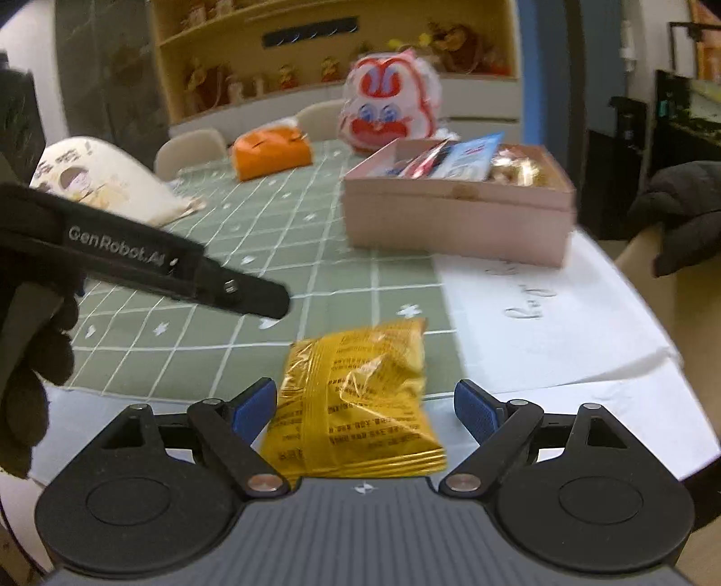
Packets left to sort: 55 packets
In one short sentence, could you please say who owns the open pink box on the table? I'm sorry, but I can't tell from the photo who owns the pink box.
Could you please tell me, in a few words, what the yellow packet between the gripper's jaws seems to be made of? Shiny, crinkled plastic film
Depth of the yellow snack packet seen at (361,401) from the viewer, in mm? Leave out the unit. 129
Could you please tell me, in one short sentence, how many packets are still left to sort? There are 55 packets left to sort.
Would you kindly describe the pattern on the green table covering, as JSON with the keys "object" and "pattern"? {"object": "green table covering", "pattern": "grid of white lines with small white snowflake-like motifs"}
